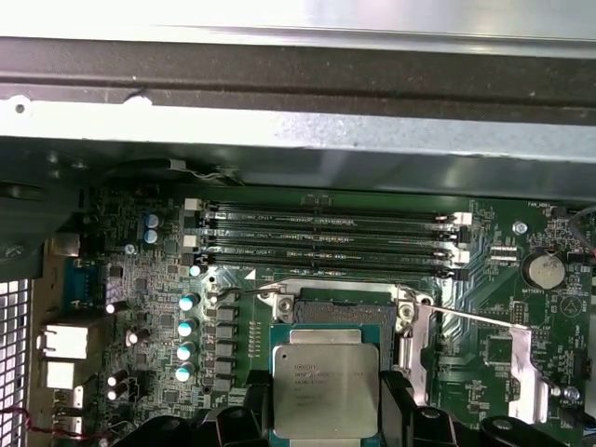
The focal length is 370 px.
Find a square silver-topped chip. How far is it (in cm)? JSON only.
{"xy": [326, 384], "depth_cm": 14.8}
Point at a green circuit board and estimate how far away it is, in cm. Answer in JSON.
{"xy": [264, 239], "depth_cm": 21.8}
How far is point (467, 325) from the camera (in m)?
0.215
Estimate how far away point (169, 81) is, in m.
0.068
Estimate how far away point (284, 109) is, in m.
0.068
